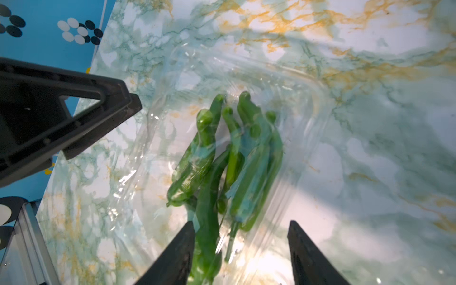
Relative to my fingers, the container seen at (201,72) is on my left.
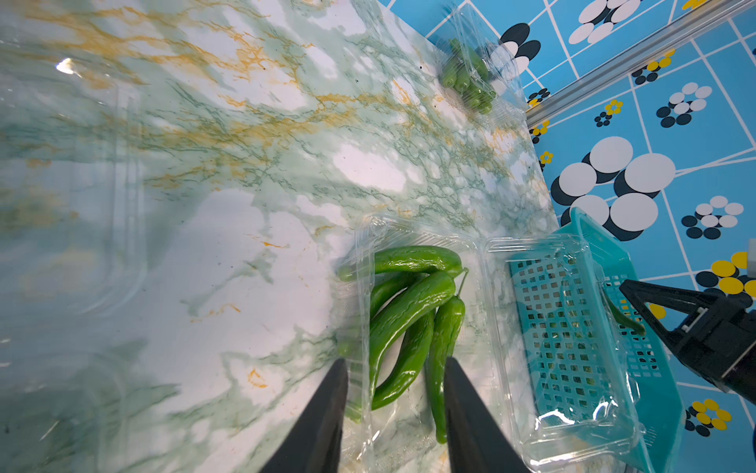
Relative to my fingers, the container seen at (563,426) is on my right.
